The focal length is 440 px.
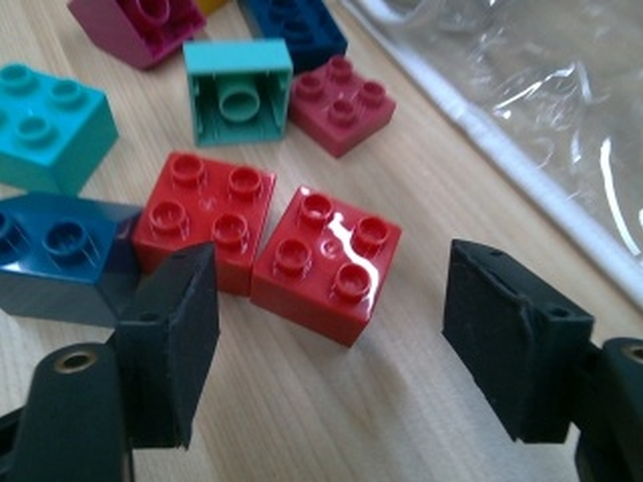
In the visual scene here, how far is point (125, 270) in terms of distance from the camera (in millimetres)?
106

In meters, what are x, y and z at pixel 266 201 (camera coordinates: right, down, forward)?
(-0.015, -0.011, 0.119)

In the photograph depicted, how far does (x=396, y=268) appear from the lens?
0.138m

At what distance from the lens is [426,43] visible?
19.8 cm

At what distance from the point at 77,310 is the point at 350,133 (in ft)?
0.331

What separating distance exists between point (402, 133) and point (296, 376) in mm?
101

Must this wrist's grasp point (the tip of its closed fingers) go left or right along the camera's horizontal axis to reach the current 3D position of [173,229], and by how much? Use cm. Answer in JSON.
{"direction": "left", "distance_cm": 3.9}

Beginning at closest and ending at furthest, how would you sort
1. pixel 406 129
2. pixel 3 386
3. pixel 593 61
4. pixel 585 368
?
pixel 585 368, pixel 3 386, pixel 406 129, pixel 593 61

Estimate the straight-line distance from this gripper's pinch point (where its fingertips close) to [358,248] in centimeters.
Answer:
0.9

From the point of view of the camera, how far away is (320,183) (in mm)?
150

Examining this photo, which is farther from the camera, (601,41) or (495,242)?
(601,41)

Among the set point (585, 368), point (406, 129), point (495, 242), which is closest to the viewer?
point (585, 368)

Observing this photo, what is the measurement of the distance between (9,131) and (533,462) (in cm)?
16.7

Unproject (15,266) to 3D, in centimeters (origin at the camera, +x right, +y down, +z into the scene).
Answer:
(-6.5, 0.5, 8.8)

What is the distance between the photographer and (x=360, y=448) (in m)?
0.109

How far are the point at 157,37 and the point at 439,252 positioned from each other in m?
0.130

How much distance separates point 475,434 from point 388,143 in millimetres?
101

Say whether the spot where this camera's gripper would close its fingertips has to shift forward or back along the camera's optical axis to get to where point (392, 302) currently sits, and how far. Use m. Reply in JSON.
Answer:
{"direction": "forward", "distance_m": 0.019}

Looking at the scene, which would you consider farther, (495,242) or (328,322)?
(495,242)

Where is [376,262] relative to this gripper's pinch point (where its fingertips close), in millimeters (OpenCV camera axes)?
(12, -1, 3)

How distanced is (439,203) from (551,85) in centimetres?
9.3

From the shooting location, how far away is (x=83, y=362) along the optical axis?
0.202 feet

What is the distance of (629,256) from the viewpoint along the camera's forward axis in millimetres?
152

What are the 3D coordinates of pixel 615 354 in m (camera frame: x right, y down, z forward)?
(0.042, 0.016, 0.065)

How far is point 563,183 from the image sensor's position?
16.8 cm

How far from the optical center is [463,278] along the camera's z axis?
9.2 centimetres

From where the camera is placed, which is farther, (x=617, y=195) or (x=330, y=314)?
(x=617, y=195)
